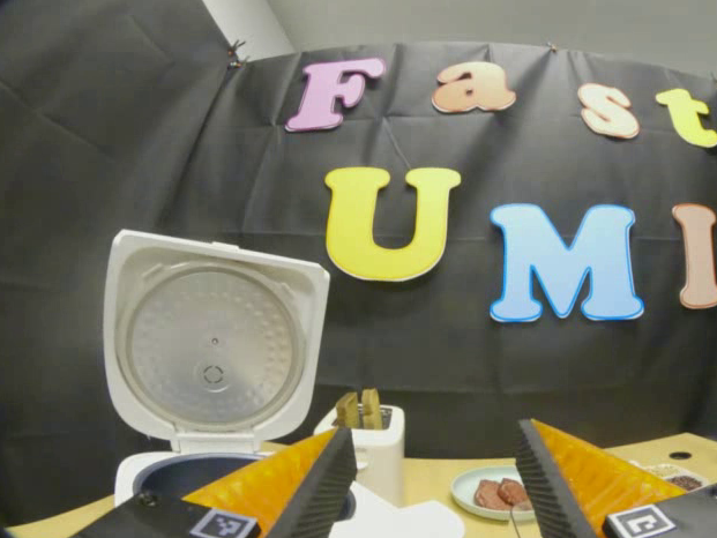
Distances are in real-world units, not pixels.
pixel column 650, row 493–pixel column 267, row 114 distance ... 49 in
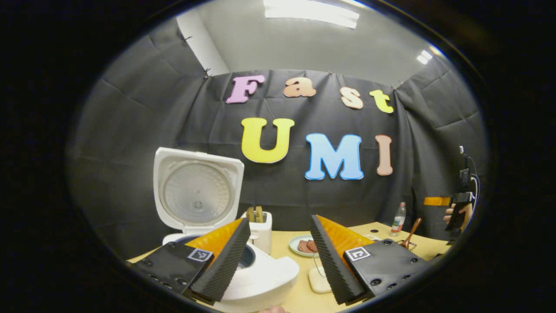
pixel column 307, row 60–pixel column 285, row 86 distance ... 59 in
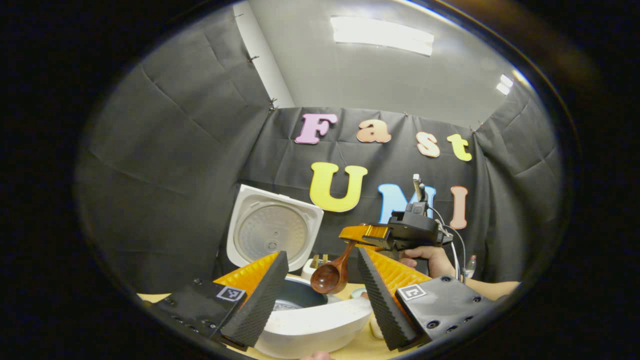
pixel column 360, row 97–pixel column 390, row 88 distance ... 20 in
